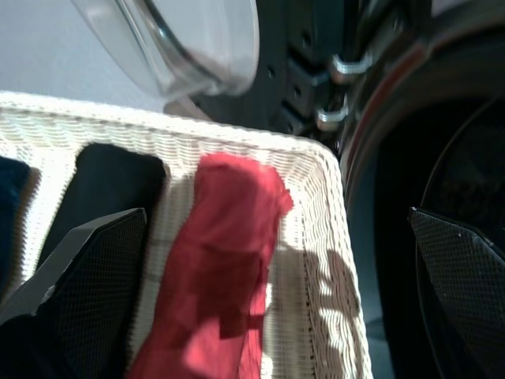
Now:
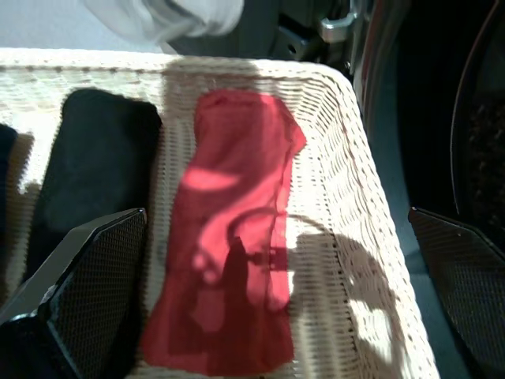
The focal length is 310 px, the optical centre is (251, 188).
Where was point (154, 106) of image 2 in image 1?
[161, 161]
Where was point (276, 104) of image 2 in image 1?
[270, 171]
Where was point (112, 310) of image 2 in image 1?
on the gripper
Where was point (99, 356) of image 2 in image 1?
on the gripper
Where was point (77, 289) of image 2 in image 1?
on the gripper
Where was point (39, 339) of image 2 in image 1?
on the gripper
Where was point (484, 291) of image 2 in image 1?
on the gripper
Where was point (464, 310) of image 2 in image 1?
on the gripper
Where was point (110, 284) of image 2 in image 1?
on the gripper
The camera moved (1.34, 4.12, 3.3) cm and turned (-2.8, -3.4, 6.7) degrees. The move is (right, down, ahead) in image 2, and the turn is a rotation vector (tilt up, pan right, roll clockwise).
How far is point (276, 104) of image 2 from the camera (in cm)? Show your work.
Match in image 1: (270, 171)
Lens distortion: small
Without the rotation = (270, 171) rotated by (2.8, 3.4, -6.7) degrees = (286, 152)
Parallax in y = 152 - 104 = 48 px
Pixels from centre = 152 - 188 = -36 px
Depth = (focal length * move down - pixels from centre * move ahead) / parallax = (310 * 4.12 - (-36) * 3.3) / 48 = (1277.2 - (-118.8)) / 48 = 1396 / 48 = 29.1 cm
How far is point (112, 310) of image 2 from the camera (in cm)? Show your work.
Match in image 1: it moves with the camera, so can't triangulate
Estimated depth: about 8.3 cm
